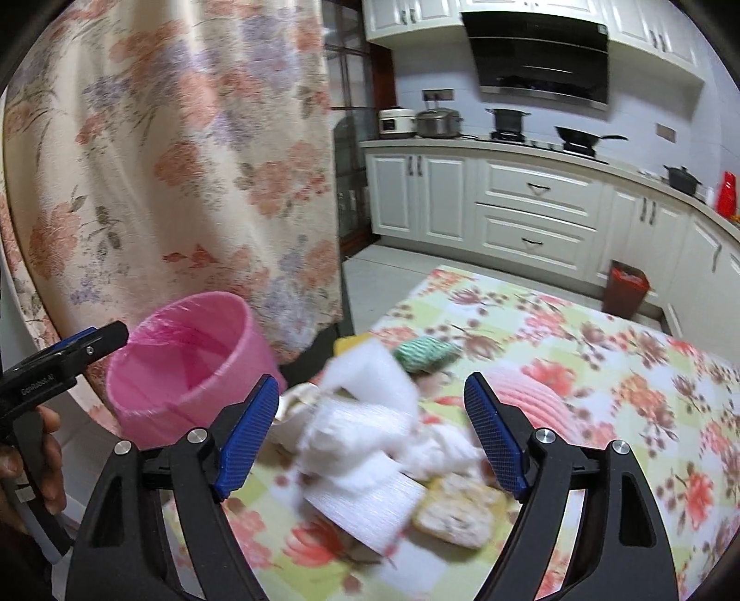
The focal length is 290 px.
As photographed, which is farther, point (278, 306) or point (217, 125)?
point (278, 306)

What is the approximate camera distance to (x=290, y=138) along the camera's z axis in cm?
47.4

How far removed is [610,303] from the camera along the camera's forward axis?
1125 mm

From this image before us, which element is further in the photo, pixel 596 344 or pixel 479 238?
pixel 479 238

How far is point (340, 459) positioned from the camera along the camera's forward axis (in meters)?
0.171

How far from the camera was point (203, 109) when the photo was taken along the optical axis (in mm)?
302

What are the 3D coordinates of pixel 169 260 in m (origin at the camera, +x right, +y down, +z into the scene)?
(-0.327, -0.074, 0.372)

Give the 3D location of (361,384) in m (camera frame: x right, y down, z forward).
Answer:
(-0.009, 0.070, 0.244)

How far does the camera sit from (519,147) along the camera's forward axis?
1172 millimetres

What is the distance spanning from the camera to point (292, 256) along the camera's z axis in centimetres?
57.7

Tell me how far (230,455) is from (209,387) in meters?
0.209

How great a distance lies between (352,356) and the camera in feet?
0.858

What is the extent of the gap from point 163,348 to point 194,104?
0.384m

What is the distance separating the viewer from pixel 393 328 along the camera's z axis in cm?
40.0

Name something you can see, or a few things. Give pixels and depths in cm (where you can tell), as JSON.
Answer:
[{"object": "green foam net", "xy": [423, 352]}, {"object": "speckled scrap", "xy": [456, 513], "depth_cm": 16.7}, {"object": "yellow block", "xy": [349, 345]}, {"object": "flowered counter", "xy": [601, 370], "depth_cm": 27.7}, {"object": "kitchen floor", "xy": [393, 273], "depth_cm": 177.3}, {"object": "flowered curtain", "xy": [185, 162], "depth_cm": 31.1}]

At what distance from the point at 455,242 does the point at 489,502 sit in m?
1.721

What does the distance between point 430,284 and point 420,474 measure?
0.340m

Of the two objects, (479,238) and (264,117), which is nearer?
(264,117)
